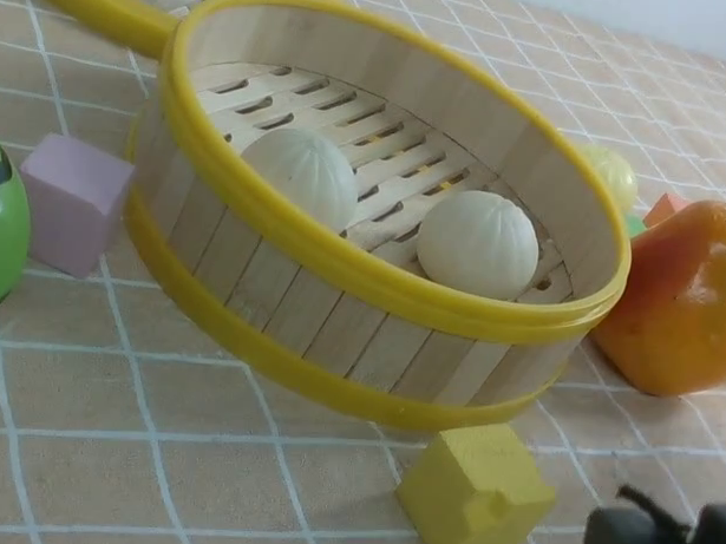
| pixel <50, 530> or pixel <508, 384> in front | pixel <50, 530> |
| pixel <629, 150> distance from lens (millimetres) | 778 |
| foreground pick, pixel <450, 128> vs pixel <350, 537> | pixel <350, 537> |
| pixel <20, 366> range from camera (millimetres) | 348 |
| sensor-to-pixel <261, 11> distance (millimetres) | 508 |
